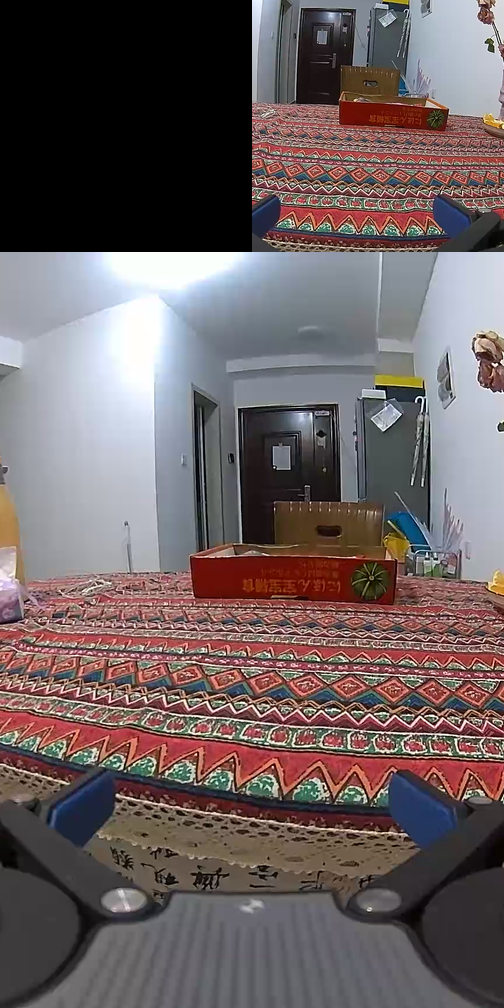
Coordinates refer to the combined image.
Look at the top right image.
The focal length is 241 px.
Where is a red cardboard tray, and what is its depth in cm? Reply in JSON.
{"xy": [393, 115], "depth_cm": 68.0}
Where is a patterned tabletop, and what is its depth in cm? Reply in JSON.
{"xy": [359, 168], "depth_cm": 40.8}
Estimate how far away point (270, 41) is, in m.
3.119
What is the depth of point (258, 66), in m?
2.807
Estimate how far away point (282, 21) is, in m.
3.754
